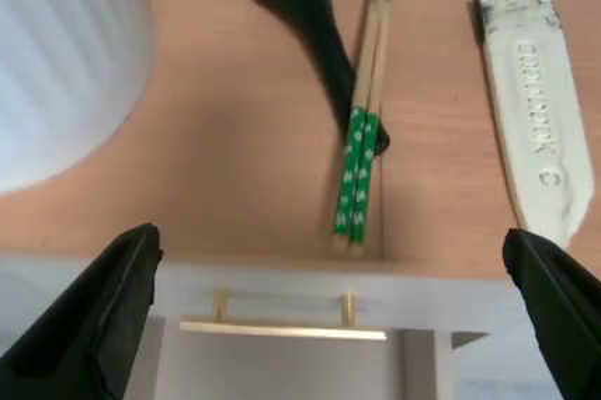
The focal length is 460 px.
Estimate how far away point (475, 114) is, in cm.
24.2
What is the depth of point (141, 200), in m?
0.214
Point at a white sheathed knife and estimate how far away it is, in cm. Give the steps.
Position in the image: (525, 55)
Edge pixels: (497, 128), (578, 113)
Size in the image = √((578 − 497)² + (128 − 113)²) = 82 px
Physical size ≈ 4.2 cm
Depth = focal length × physical size ÷ size in the image = 460 × 4.2 ÷ 82 = 23.6 cm
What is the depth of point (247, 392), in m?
0.566
